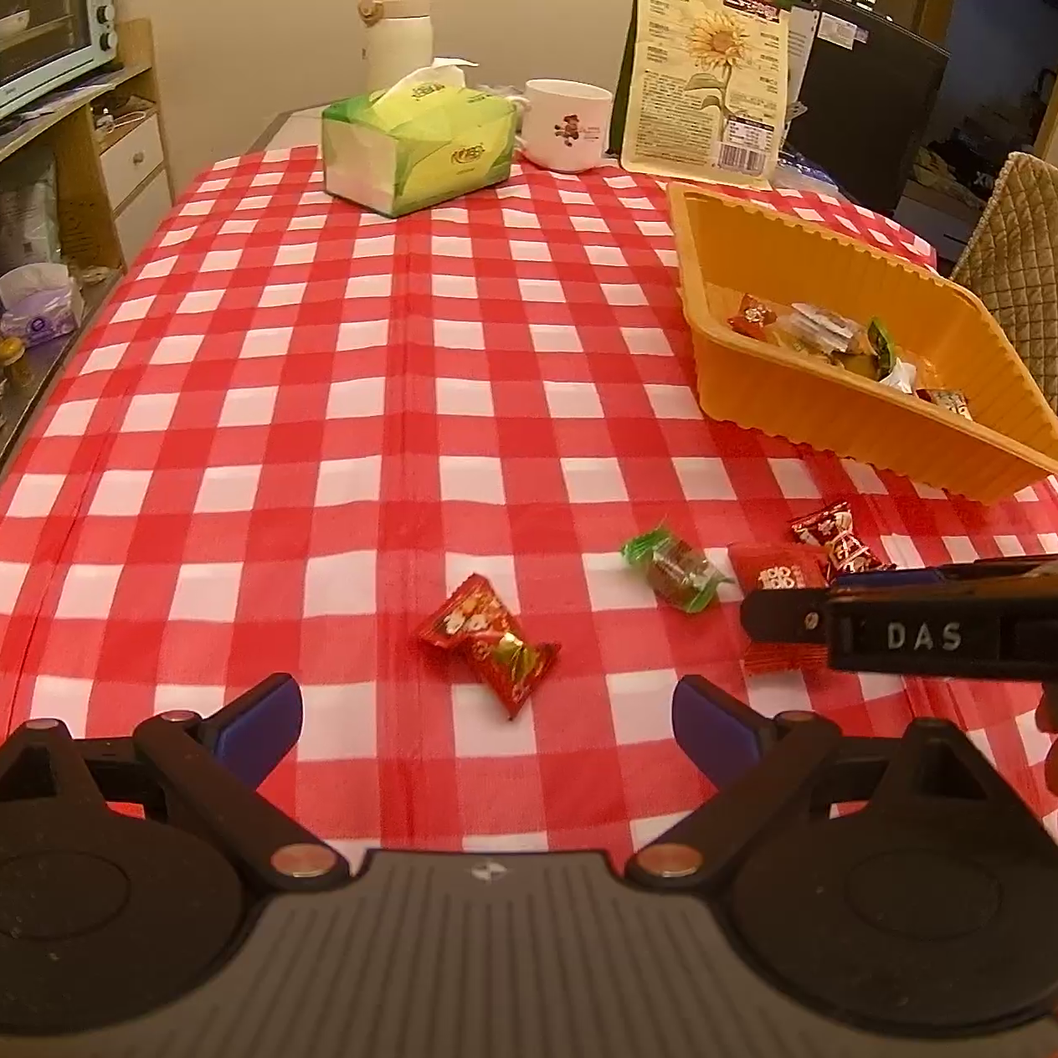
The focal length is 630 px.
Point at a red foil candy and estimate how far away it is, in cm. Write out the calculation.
Pixel: (473, 625)
Edges: (445, 602), (537, 684)
Span in pixels = sqrt((537 - 445)^2 + (684 - 602)^2) = 123 px
Real span ≈ 4.4 cm
Distance = focal length * real span / span in pixels = 630 * 4.4 / 123 = 22.5 cm
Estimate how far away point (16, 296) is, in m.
0.750
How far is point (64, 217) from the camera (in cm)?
83.5
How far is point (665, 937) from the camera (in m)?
0.048
